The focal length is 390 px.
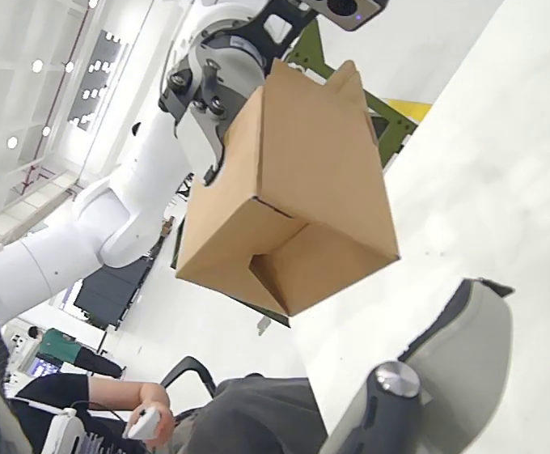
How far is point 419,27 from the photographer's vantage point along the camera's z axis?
1692 mm

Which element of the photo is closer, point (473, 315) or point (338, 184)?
point (473, 315)

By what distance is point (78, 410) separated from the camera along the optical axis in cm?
73.0

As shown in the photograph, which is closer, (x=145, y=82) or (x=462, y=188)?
(x=462, y=188)

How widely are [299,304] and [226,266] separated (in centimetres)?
4.9

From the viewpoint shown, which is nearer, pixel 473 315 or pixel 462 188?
pixel 473 315

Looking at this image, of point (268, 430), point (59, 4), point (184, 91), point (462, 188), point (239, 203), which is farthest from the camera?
point (59, 4)

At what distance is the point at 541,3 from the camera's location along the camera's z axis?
494 millimetres

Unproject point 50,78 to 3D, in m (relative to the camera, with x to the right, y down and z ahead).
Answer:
(-3.253, -2.222, 5.254)

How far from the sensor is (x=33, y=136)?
5443 millimetres

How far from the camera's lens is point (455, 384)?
81 millimetres

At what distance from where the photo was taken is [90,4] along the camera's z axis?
514.1 cm

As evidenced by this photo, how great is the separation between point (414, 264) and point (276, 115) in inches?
13.83

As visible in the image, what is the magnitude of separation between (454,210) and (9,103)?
5.88m

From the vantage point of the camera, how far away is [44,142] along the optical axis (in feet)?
18.07

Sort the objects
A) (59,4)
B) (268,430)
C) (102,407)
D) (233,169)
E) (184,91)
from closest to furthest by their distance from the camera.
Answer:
(233,169) → (184,91) → (268,430) → (102,407) → (59,4)

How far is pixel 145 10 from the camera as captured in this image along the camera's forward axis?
16.802 ft

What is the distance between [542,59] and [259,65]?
349mm

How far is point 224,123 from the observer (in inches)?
9.18

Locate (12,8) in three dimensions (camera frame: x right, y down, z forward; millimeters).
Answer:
(-3030, -2598, 4100)

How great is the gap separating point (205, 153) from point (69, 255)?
1.145 ft

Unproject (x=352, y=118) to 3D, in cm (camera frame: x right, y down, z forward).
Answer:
(4.3, -6.3, 23.6)

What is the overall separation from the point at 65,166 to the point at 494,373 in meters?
6.51
